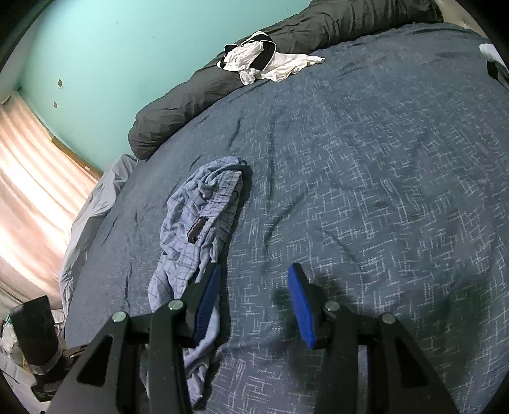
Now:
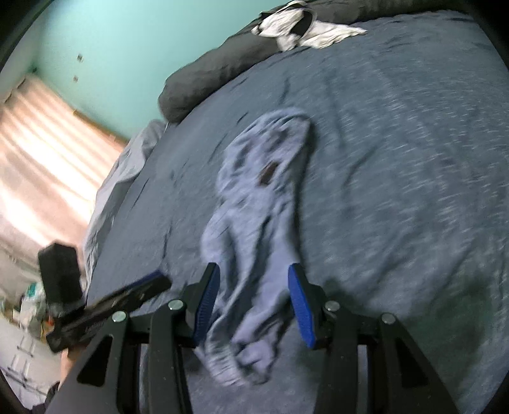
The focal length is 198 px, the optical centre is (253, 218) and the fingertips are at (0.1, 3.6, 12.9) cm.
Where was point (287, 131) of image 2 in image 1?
[216, 185]
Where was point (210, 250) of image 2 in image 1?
[153, 298]
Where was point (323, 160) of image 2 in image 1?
[251, 212]
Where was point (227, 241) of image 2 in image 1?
[168, 289]
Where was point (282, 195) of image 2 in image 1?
[207, 250]
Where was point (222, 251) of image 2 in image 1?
[161, 299]
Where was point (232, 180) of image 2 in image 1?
[170, 234]
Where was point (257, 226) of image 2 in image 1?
[186, 280]
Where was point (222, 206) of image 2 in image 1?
[163, 258]
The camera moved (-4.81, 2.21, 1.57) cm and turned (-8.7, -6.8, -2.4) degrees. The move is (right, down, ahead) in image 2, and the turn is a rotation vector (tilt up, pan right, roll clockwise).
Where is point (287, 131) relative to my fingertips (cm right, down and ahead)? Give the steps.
In image 1: (216, 185)
Lens distortion: small
Without the rotation = (216, 185) rotated by (8.7, 6.8, 2.4) degrees = (241, 153)
Shift in x = 241 - 287 = -46 px
Pixels from centre = 241 - 253 = -12 px
Depth = (focal length * move right - pixels from centre * move ahead) / shift = (198 * (-4.81) - (-12) * 1.57) / (-46) = (-952.38 - (-18.84)) / (-46) = -933.54 / (-46) = 20.3 cm
Right of the camera ~ 3.8 cm
Down from the camera ~ -9.7 cm
From the fingertips = (right, down, depth) - fingertips = (3.8, -9.7, 20.3) - (0.1, 3.6, 12.9) = (3.7, -13.3, 7.4) cm
Would the fingertips close on that exact spot? no
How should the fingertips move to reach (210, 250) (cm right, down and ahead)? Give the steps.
In image 1: (153, 298)
Lens distortion: too large to triangulate
Depth by eye ~ 20.3 cm
Right of the camera ~ -4.5 cm
Down from the camera ~ 3.4 cm
From the fingertips = (right, down, depth) - fingertips = (-4.5, 3.4, 20.3) - (0.1, 3.6, 12.9) = (-4.6, -0.2, 7.4) cm
Would the fingertips close on that exact spot? no
